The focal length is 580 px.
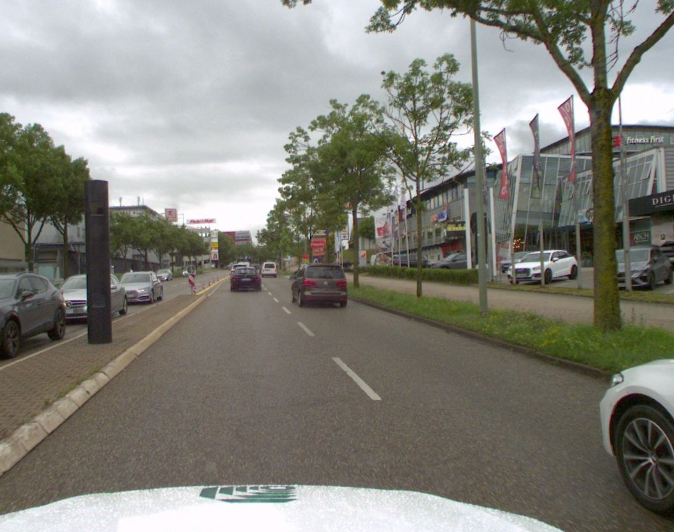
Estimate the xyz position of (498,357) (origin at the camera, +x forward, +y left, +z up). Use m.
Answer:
(10.08, -2.50, -1.47)

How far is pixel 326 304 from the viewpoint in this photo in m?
23.0

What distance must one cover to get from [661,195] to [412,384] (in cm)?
3650

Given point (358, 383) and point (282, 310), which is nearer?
point (358, 383)

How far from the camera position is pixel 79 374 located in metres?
7.18

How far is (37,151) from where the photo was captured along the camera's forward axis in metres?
31.2

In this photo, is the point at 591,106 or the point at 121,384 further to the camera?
the point at 591,106

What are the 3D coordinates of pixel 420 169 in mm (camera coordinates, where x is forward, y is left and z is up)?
(22509, -2852, 3538)

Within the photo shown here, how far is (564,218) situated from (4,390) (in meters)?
54.5

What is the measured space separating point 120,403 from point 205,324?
8914 millimetres

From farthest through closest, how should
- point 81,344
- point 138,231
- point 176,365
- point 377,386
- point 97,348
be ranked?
point 138,231 > point 81,344 > point 97,348 > point 176,365 > point 377,386

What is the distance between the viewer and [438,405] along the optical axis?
646 cm

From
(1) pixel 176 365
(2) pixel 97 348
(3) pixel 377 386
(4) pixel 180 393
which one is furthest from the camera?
(2) pixel 97 348

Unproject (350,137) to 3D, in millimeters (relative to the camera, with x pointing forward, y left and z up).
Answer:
(18765, -269, 4004)

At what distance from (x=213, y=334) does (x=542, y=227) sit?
1634 cm

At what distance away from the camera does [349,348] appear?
10.8 m

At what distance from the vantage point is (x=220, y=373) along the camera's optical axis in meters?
8.06

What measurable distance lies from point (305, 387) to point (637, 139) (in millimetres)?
81363

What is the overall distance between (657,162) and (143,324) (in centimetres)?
4066

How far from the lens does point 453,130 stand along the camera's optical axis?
18961mm

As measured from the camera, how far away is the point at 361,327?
14391 mm

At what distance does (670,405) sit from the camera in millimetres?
3780

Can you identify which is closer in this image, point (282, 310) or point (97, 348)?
point (97, 348)
